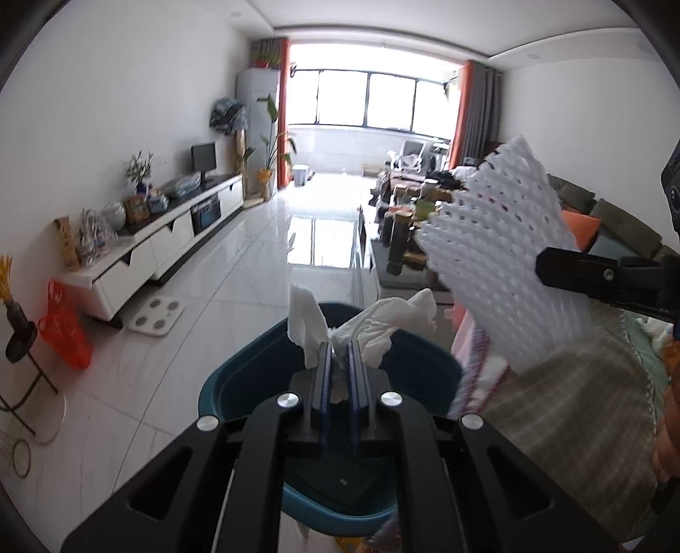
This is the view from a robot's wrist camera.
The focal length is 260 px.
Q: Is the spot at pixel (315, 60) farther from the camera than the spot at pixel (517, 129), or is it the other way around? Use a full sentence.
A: Of the spot at pixel (315, 60) and the spot at pixel (517, 129), the one farther from the camera is the spot at pixel (315, 60).
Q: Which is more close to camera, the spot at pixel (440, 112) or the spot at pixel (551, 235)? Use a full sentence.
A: Weighing the spot at pixel (440, 112) against the spot at pixel (551, 235) for camera distance, the nearer is the spot at pixel (551, 235).
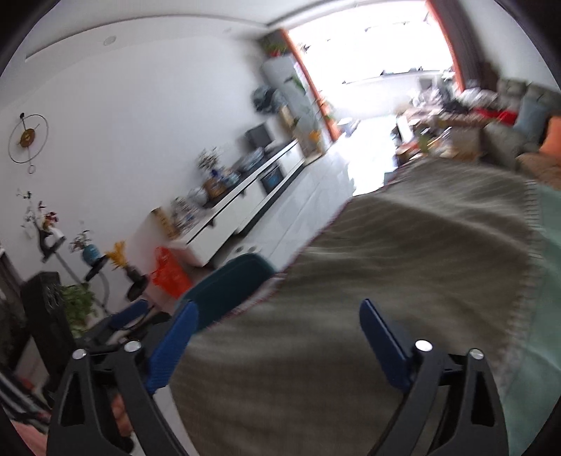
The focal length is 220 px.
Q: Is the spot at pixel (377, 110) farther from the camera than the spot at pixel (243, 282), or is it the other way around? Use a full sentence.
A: Of the spot at pixel (377, 110) and the spot at pixel (243, 282), the one farther from the camera is the spot at pixel (377, 110).
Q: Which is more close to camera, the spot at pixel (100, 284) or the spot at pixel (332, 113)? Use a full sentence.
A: Weighing the spot at pixel (100, 284) against the spot at pixel (332, 113) for camera distance, the nearer is the spot at pixel (100, 284).
